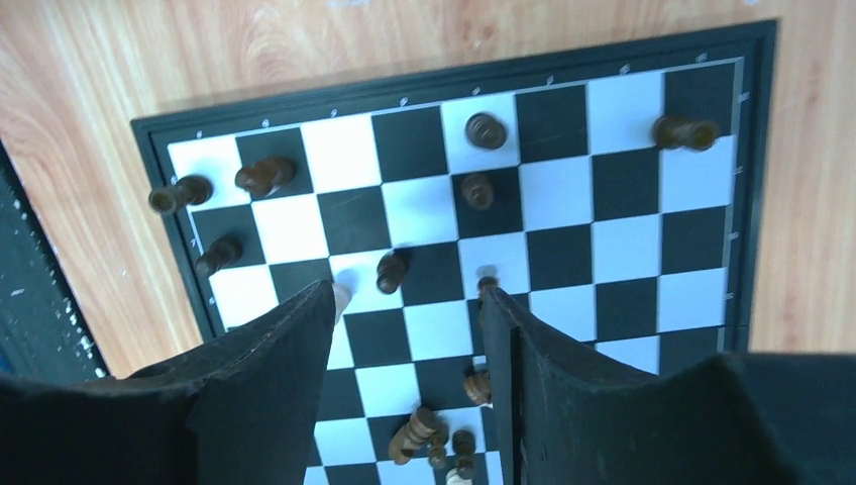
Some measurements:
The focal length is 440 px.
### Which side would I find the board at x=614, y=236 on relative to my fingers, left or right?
For the board at x=614, y=236, it's right.

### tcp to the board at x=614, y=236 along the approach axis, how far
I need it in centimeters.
6.7 cm along the approach axis.

